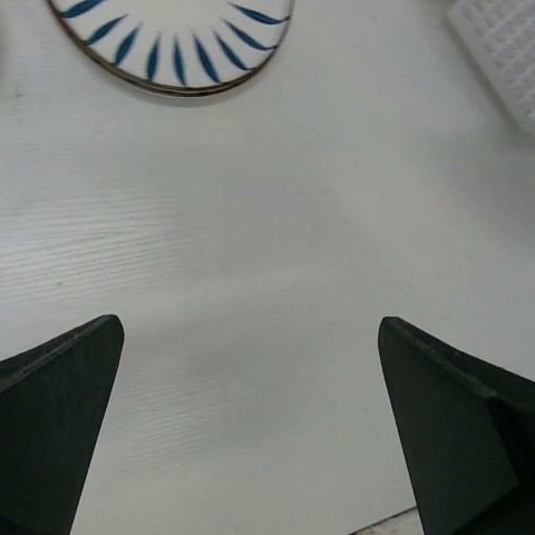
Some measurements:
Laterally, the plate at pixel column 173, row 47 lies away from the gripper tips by 7.0 cm left.
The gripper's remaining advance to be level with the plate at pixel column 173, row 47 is 27.5 cm.
